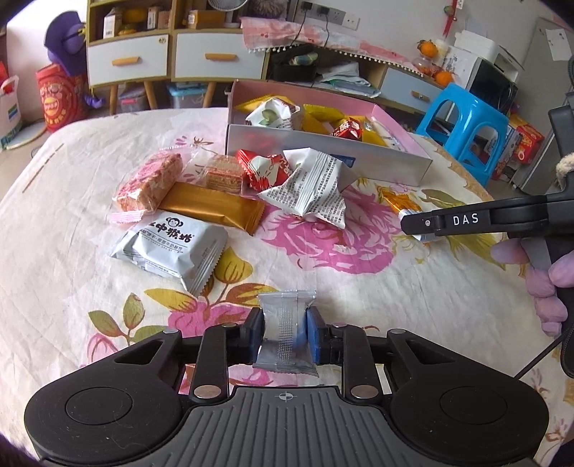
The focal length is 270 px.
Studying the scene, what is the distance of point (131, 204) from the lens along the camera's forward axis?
19.1cm

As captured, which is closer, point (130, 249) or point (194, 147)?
point (130, 249)

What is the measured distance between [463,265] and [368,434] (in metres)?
0.258

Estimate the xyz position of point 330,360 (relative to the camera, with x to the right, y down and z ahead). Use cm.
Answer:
(1.7, 4.4, 9.8)

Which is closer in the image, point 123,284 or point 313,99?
point 123,284

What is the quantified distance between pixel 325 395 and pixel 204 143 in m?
0.312

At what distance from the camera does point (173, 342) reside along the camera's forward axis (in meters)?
0.084

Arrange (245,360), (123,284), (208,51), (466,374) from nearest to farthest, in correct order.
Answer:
(466,374) < (245,360) < (123,284) < (208,51)

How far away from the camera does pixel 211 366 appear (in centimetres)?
7.2

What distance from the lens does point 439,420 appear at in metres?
0.044

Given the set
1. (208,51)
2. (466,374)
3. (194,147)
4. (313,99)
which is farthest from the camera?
(208,51)

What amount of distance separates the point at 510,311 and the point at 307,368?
0.243 m

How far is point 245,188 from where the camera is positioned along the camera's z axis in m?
0.242

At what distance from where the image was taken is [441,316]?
0.190 meters

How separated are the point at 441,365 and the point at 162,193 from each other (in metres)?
0.228

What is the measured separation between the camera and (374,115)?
1.375ft

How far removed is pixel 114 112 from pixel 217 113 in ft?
3.221

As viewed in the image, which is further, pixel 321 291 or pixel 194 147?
pixel 194 147

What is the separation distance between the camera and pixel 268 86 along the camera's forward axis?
372 millimetres

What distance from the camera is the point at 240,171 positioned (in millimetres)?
239

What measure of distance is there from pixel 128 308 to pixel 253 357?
108 mm

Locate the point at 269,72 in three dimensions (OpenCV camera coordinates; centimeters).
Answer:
(-7.6, -73.9, 94.7)

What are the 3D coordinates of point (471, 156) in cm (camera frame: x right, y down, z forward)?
(99.4, -49.6, 113.2)
